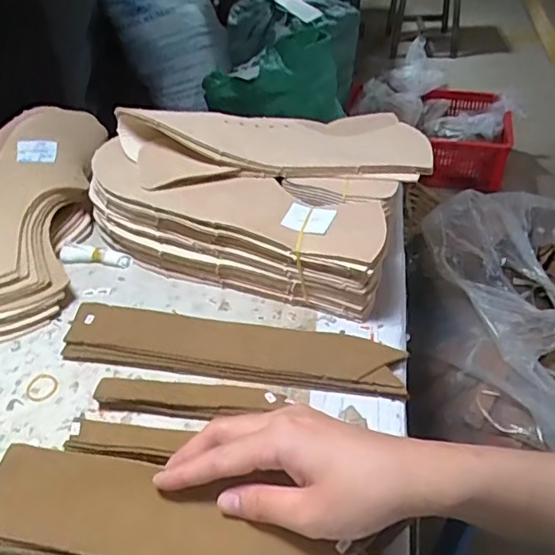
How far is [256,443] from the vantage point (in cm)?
29.4

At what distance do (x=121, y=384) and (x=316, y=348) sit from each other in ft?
0.44

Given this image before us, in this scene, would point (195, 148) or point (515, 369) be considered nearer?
point (195, 148)

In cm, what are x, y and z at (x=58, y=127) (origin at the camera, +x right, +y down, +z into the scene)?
(-21.0, -14.4, 55.5)

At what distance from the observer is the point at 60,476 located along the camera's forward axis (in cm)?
34.1

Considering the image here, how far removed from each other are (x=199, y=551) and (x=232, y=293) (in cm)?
21.2

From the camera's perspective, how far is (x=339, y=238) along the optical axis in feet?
1.35

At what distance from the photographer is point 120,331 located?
16.69 inches

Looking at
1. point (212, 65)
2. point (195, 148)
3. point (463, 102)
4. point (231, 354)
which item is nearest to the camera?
point (231, 354)

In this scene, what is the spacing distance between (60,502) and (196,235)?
20.9 centimetres

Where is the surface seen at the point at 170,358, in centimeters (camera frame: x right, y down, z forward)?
(-7.6, 5.7, 41.3)

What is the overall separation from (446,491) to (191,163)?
31.8cm

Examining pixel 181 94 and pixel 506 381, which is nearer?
pixel 506 381

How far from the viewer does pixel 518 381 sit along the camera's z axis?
1.869ft

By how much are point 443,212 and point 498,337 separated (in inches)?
8.43

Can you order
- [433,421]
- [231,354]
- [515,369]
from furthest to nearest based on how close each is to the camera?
[433,421] → [515,369] → [231,354]

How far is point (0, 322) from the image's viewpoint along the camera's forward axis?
439 mm

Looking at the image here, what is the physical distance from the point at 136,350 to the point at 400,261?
238 millimetres

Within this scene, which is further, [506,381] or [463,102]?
[463,102]

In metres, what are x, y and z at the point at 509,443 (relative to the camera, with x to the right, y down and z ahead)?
(0.229, 0.164, 0.572)

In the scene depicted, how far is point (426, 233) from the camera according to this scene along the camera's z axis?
28.72 inches

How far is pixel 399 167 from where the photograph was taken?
462 mm

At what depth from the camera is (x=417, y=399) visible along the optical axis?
25.51 inches
